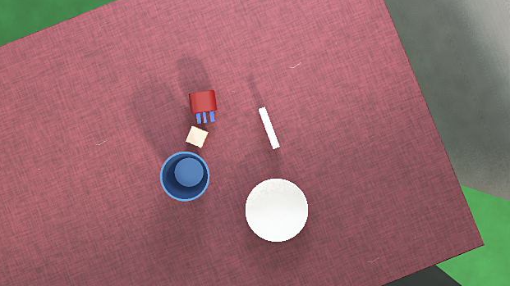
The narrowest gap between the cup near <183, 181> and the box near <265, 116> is 10.9 cm.
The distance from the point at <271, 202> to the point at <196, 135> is 16.5 cm.
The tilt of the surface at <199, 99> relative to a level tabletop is 2°.
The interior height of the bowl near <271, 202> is 3.7 cm.
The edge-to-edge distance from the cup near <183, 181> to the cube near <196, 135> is 1.6 cm.
